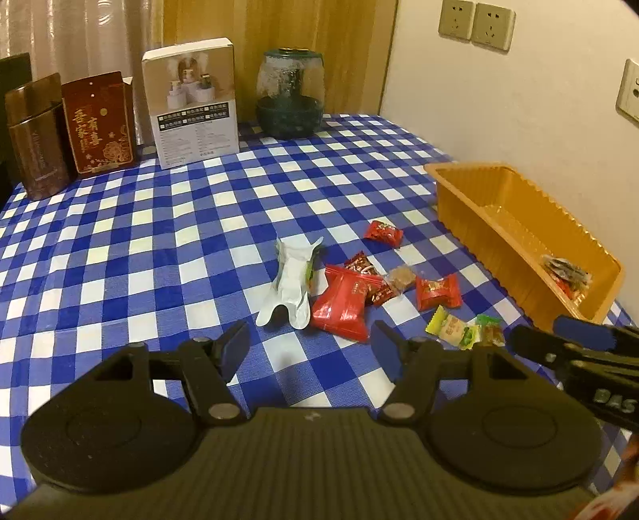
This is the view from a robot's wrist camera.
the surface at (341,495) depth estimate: 3.7 centimetres
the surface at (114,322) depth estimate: 21.5 centimetres
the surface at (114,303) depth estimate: 22.9 centimetres
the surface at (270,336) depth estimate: 22.7 centimetres
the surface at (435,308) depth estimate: 25.6 centimetres
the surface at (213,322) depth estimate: 23.2 centimetres
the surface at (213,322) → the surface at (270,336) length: 5.0 centimetres
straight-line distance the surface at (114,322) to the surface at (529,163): 60.5 centimetres
